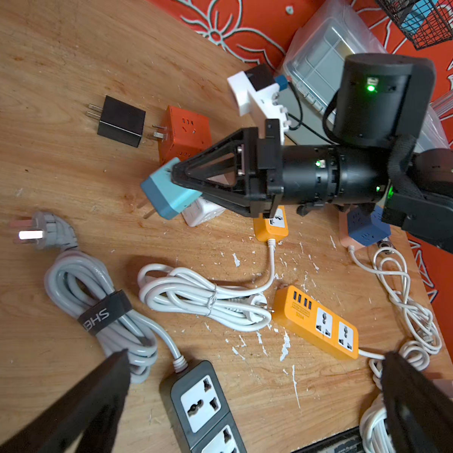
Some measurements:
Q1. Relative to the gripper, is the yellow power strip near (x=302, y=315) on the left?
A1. no

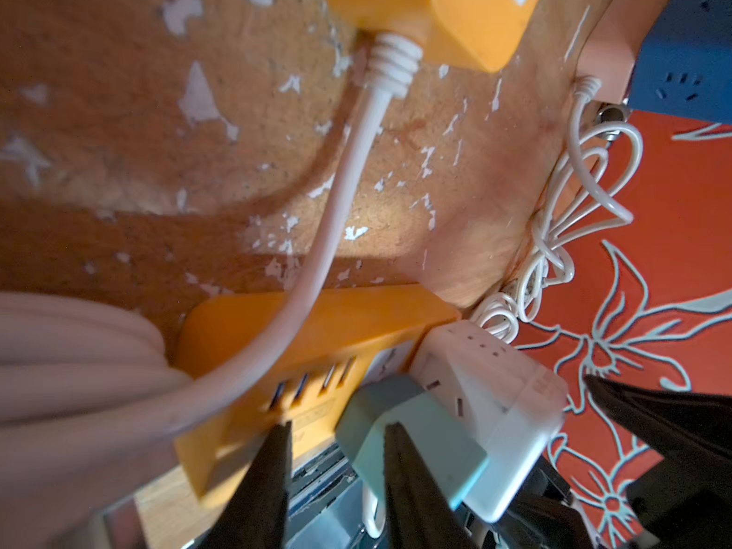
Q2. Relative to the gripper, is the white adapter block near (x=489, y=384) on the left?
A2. no

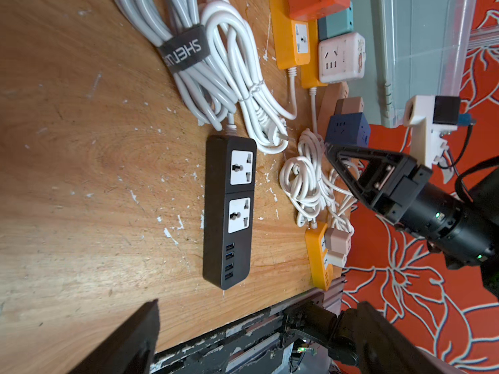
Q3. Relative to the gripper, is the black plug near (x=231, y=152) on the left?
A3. yes

